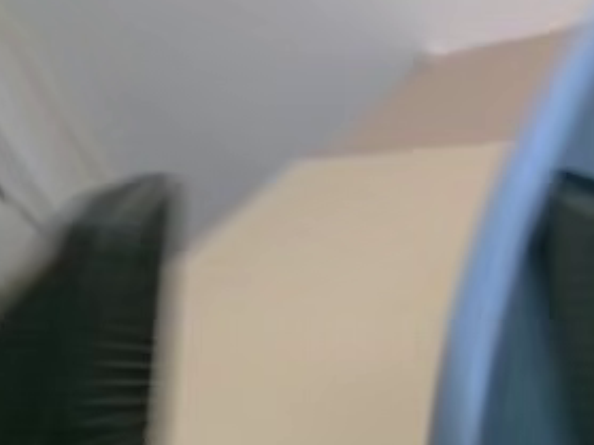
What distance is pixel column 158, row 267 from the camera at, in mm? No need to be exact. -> About 82 mm.
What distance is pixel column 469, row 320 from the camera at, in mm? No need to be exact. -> About 83 mm.
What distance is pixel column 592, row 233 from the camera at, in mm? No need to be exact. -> About 80 mm.
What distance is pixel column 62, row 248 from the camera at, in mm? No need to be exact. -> About 83 mm.
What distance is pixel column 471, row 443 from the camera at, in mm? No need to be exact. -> About 81 mm.
